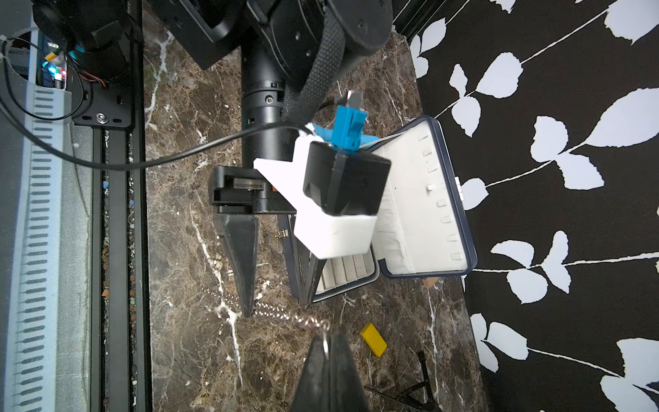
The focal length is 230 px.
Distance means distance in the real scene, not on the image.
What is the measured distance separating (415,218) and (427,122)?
148 mm

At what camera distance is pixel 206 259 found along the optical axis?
0.388 meters

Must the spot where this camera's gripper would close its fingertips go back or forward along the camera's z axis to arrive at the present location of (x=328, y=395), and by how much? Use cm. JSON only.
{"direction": "back", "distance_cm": 3.2}

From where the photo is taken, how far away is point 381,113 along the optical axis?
0.634 meters

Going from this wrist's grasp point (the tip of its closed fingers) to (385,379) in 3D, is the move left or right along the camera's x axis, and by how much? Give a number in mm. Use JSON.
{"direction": "right", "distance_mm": 123}

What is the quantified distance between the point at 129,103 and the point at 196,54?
13.01 inches

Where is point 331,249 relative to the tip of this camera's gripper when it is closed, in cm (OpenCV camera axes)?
(0.2, -3.4, 1.8)

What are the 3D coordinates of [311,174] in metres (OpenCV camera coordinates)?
(-0.008, -0.018, 0.122)

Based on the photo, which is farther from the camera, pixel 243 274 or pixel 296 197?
pixel 243 274

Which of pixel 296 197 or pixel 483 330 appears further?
pixel 483 330

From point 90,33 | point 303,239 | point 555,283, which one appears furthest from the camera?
point 555,283

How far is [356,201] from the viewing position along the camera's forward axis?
114mm

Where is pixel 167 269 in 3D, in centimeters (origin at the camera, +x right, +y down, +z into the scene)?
(-25.0, 8.4, 36.2)

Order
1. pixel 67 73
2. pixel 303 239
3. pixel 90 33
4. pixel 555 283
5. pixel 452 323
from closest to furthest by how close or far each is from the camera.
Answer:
1. pixel 303 239
2. pixel 90 33
3. pixel 67 73
4. pixel 555 283
5. pixel 452 323

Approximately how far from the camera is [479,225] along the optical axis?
600 mm

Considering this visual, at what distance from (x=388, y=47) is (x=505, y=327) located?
0.785m

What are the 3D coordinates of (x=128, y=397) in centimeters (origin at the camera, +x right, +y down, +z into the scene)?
(-27.1, 23.7, 31.5)

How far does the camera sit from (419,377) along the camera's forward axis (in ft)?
1.704

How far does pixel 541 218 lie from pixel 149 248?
0.746 meters

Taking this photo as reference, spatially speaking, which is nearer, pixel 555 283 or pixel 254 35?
pixel 254 35

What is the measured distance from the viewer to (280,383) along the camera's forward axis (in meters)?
0.399

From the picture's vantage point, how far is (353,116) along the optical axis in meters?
0.112

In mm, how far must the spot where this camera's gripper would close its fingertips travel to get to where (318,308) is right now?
380

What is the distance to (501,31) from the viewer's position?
1.768 ft

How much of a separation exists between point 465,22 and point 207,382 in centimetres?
93.8

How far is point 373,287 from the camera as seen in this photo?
516 millimetres

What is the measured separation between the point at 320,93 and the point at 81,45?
1.280ft
